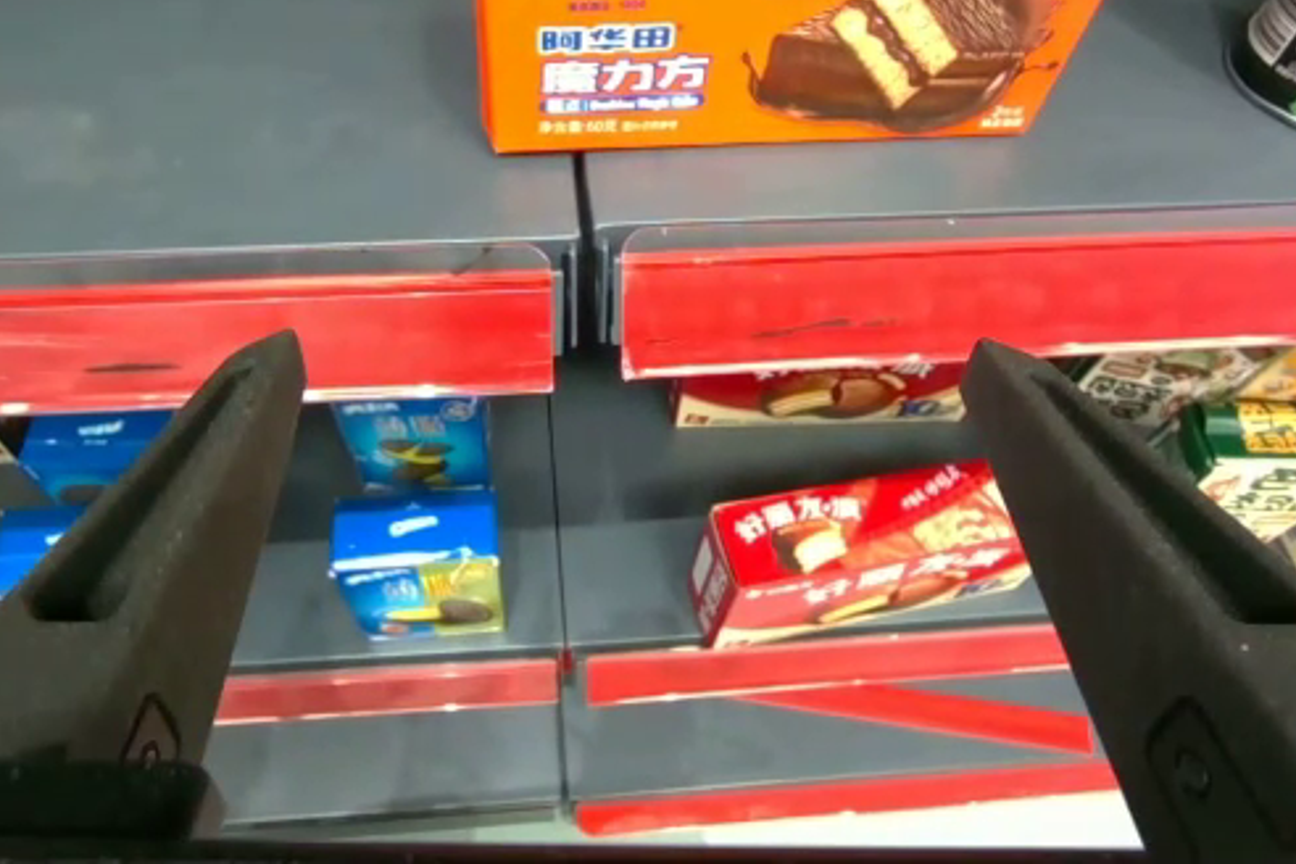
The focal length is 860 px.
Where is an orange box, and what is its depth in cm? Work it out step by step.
Location: (683, 30)
Endpoints: (480, 34), (1081, 34)
Span in the image = 1081 − 480 = 601 px
True span ≈ 17.7 cm
Distance from the camera = focal length × true span ÷ span in the image = 860 × 17.7 ÷ 601 = 25.3 cm
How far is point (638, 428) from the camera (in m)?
0.69
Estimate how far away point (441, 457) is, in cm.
59.8
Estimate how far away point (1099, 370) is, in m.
0.63
